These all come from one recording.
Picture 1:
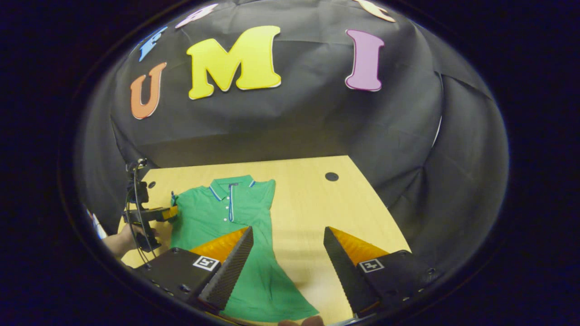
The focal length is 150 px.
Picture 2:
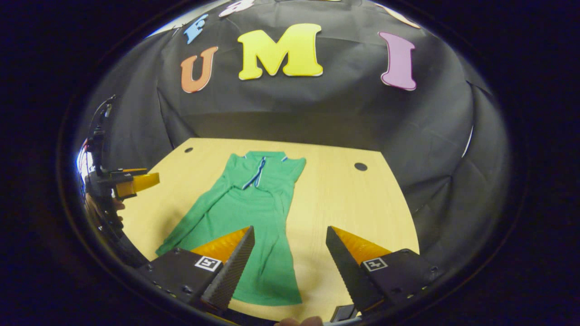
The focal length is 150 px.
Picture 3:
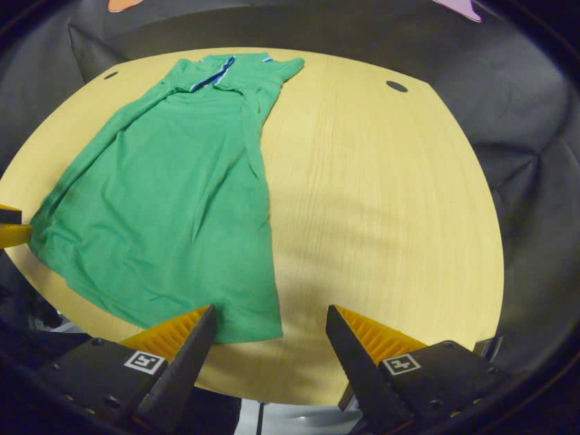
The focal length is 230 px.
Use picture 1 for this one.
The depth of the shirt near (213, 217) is 37.1 centimeters.
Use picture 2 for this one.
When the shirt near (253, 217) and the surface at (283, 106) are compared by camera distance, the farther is the surface at (283, 106).
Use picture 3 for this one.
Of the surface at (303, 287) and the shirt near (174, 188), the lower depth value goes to the surface at (303, 287).
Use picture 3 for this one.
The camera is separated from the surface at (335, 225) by 21.0 centimeters.
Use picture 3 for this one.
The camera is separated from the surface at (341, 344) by 11.3 centimeters.
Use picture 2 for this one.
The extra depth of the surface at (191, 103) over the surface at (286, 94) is 9.0 centimeters.
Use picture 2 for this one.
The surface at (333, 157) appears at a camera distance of 58.6 centimeters.
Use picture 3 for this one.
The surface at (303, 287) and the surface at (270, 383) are 10.3 centimeters apart.
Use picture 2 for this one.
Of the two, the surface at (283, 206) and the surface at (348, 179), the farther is the surface at (348, 179).
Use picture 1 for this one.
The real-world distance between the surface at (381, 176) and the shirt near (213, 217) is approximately 72.1 centimeters.
